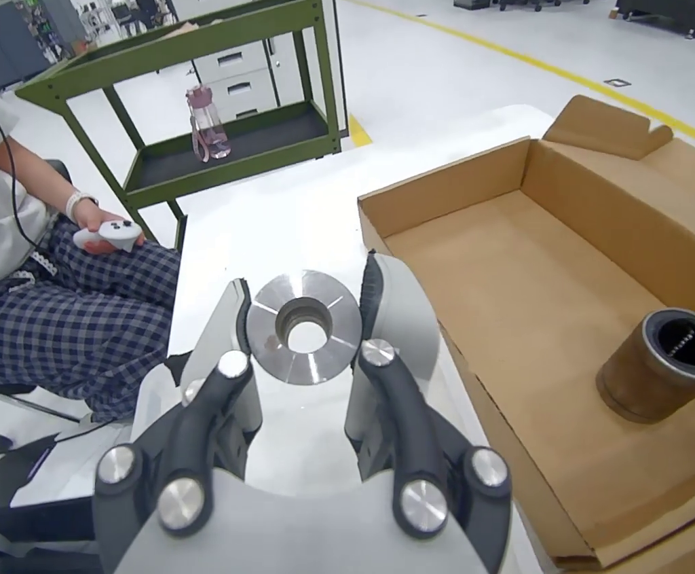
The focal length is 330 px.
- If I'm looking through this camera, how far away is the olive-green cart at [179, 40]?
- 2.2 ft.
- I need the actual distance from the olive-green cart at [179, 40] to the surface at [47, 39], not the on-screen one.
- 18.8 ft.
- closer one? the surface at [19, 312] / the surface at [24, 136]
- The surface at [19, 312].
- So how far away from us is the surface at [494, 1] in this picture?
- 11.2 ft.
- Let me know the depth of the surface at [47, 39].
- 12.4 ft.
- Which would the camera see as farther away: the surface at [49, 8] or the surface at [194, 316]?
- The surface at [49, 8].
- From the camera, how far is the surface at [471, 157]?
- 1.2 ft.
